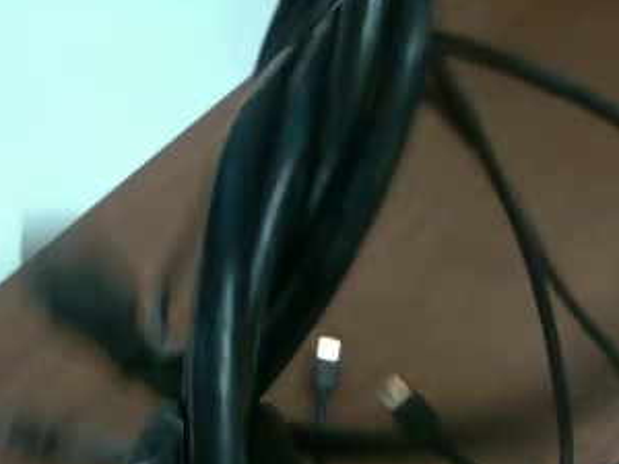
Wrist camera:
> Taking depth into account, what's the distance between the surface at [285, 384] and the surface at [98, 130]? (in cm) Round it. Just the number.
26
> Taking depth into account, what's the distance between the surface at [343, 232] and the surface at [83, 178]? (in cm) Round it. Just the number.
49
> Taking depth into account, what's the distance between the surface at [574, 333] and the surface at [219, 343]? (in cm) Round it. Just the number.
38
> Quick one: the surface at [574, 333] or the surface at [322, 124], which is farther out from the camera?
surface at [574, 333]
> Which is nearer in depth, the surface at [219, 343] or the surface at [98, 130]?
surface at [219, 343]
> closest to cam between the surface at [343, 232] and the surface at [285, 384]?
surface at [343, 232]
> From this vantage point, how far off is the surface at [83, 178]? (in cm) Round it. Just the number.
55
